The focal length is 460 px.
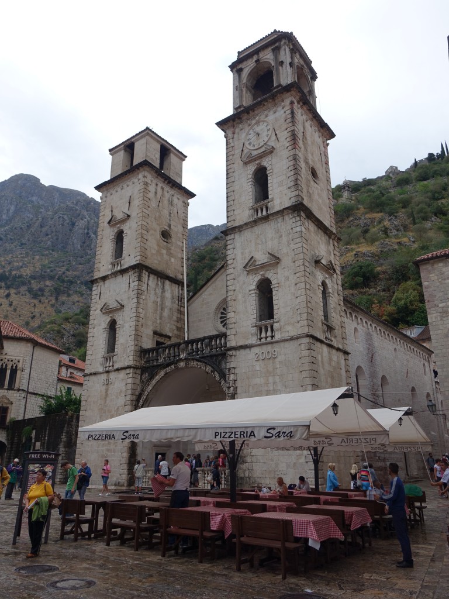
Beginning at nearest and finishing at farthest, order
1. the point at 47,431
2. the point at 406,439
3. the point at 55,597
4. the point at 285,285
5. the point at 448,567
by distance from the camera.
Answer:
the point at 55,597
the point at 448,567
the point at 406,439
the point at 285,285
the point at 47,431

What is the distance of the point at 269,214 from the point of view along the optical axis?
63.0 ft

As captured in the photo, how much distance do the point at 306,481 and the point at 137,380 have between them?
11.3 metres

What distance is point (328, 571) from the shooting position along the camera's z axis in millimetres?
6375

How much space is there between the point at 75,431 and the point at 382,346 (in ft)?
64.1

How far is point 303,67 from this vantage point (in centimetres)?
2317

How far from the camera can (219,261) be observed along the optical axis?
75.5m

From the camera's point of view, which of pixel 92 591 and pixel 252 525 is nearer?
pixel 92 591

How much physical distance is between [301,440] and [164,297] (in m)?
14.8

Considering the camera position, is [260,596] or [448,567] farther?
[448,567]

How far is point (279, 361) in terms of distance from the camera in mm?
16984

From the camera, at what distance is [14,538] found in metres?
8.24

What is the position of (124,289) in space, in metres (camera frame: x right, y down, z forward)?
(-5.17, -0.53, 23.78)

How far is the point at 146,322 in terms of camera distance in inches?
912

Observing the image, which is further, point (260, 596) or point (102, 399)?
point (102, 399)

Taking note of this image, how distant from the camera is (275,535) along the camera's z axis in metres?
6.12

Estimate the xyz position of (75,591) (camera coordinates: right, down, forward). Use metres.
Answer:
(-1.72, 3.37, 5.30)

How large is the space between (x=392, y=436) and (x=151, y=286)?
15.0 meters

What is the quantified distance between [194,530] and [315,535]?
2146mm

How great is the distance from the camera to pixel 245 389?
1752cm

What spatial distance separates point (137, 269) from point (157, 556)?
688 inches

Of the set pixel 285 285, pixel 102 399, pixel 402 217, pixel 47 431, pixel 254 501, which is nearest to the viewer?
pixel 254 501

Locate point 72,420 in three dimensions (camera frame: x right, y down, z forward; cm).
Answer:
(-954, 763, 2883)
